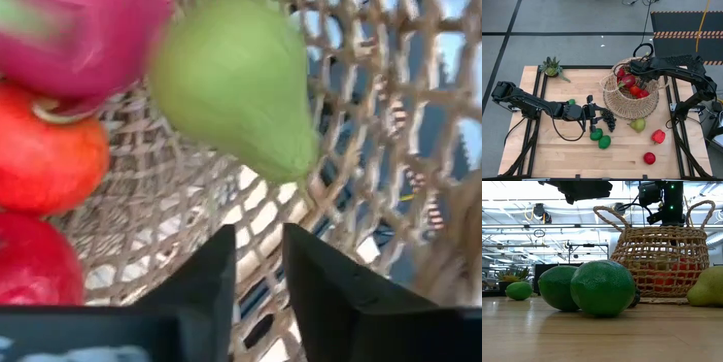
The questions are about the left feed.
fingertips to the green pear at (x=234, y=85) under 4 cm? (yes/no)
no
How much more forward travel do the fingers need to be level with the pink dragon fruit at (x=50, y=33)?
about 2.1 in
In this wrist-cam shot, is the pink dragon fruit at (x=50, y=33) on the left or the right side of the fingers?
left
